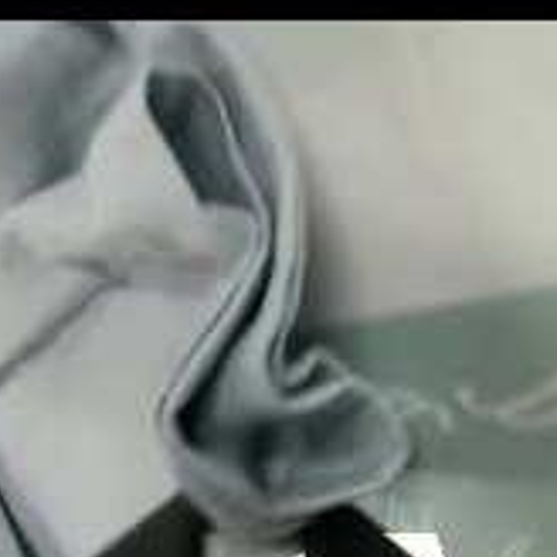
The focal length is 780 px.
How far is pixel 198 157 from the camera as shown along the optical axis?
165mm

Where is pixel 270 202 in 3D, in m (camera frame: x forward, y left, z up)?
(0.158, 0.002, 0.015)

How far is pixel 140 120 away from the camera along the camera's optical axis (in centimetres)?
16.6

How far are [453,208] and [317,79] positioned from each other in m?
0.033

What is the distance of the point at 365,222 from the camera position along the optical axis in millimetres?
149

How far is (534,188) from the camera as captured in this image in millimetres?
130

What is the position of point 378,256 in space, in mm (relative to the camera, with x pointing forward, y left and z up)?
(151, -19, 4)

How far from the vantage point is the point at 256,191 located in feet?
0.517

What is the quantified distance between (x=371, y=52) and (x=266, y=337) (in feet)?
0.197

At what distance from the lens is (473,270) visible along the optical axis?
0.466 ft

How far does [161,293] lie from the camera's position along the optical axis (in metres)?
0.182

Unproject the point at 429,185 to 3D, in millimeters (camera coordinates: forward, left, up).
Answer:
(139, -26, 16)

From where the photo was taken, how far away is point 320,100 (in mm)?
144

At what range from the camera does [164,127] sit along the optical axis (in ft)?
0.552

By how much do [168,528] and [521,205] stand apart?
91 millimetres

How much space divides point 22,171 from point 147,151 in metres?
0.044

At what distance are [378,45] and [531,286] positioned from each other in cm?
4.9
